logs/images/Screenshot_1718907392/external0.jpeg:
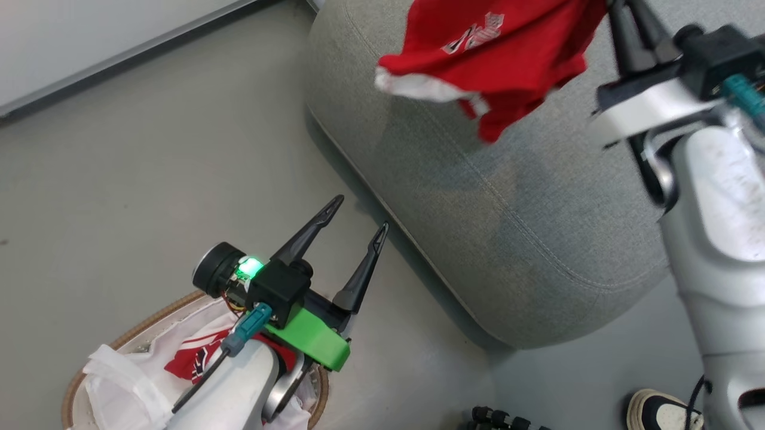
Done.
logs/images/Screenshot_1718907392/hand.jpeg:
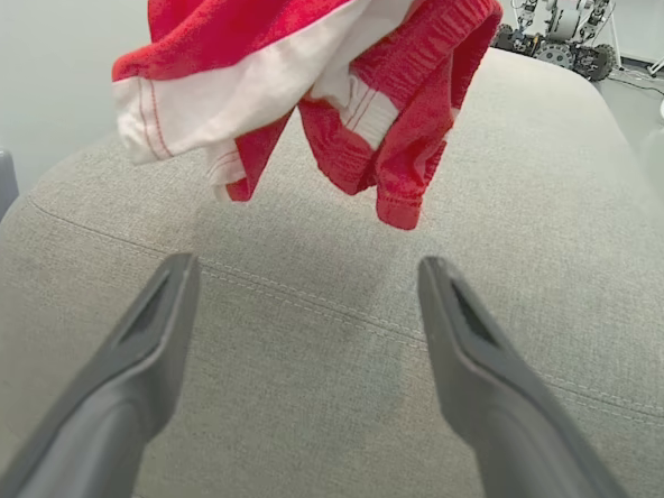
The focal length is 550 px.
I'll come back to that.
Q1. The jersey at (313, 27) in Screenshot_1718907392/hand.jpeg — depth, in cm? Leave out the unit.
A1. 20.1

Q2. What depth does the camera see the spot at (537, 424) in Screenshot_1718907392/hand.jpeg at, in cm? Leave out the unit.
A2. 7.4

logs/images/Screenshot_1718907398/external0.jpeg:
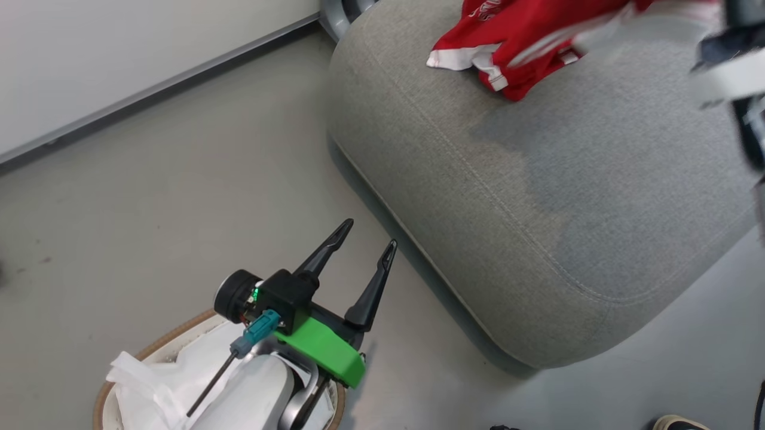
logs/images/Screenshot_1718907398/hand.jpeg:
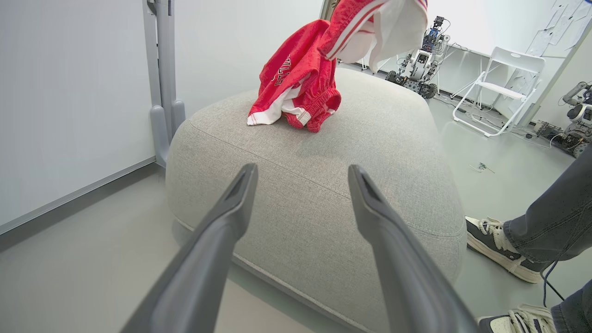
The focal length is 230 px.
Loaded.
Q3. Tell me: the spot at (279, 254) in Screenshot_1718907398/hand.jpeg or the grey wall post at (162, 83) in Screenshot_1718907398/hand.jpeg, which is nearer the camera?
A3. spot at (279, 254) in Screenshot_1718907398/hand.jpeg

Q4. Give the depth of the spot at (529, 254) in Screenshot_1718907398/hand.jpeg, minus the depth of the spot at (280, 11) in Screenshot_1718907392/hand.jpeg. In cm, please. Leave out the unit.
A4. 42.9

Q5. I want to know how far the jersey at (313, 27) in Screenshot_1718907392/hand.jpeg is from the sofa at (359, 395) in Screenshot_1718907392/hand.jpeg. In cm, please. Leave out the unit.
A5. 21.2

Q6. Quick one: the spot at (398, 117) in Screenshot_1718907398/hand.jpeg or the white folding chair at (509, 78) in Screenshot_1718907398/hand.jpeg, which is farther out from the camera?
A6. white folding chair at (509, 78) in Screenshot_1718907398/hand.jpeg

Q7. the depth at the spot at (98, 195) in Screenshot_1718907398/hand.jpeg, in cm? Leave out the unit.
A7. 60.4

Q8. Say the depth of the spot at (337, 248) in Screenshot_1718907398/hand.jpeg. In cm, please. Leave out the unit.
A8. 33.5

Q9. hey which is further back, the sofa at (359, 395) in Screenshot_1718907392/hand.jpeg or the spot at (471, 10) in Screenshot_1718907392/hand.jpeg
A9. sofa at (359, 395) in Screenshot_1718907392/hand.jpeg

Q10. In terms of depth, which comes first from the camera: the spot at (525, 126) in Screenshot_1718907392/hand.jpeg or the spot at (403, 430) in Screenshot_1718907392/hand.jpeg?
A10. spot at (403, 430) in Screenshot_1718907392/hand.jpeg

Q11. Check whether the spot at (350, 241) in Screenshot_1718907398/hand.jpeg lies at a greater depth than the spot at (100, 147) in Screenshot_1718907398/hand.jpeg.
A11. No

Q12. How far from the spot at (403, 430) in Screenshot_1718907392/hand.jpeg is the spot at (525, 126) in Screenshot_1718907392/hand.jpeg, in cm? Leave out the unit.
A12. 41.7

